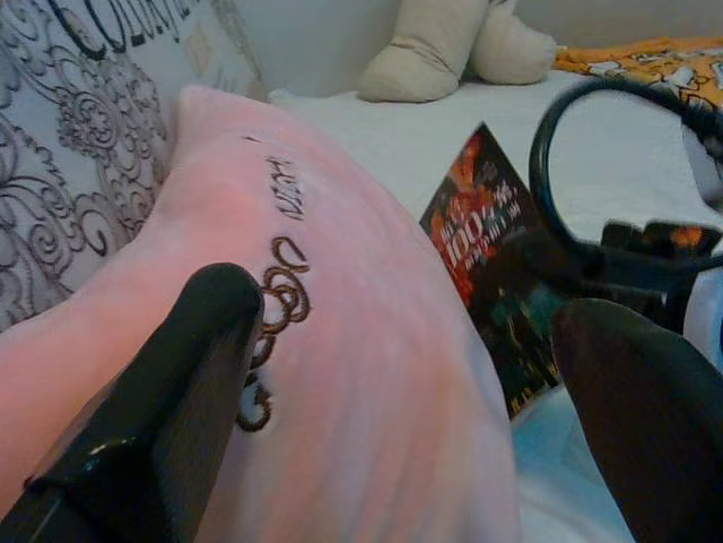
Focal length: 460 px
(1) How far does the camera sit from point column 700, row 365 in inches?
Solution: 2.7
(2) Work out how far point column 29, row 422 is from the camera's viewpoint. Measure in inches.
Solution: 3.6
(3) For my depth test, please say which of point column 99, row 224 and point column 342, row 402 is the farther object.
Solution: point column 99, row 224
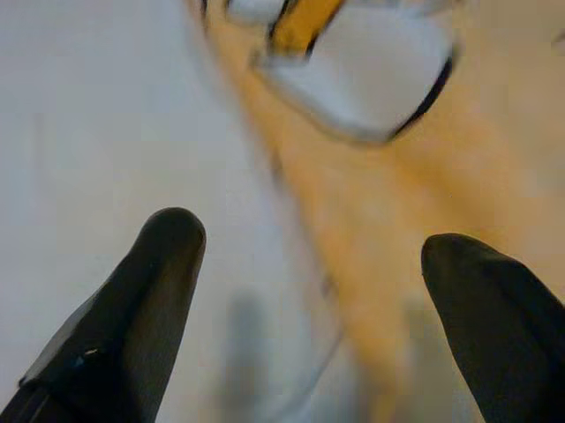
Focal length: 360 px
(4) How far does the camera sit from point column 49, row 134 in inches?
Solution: 9.6
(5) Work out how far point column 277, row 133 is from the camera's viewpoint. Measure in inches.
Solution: 8.6
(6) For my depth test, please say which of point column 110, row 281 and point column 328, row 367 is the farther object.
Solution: point column 328, row 367
